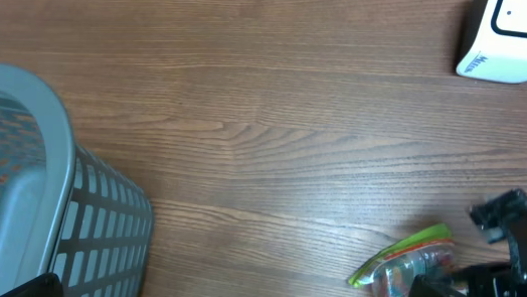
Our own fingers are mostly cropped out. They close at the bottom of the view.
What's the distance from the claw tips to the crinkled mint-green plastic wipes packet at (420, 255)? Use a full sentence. The gap from the gripper tips to the crinkled mint-green plastic wipes packet at (420, 255) is around 358 mm.
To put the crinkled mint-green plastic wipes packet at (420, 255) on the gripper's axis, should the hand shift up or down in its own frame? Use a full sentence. In the gripper's own frame, pointing straight at the crinkled mint-green plastic wipes packet at (420, 255) requires the gripper to move down.
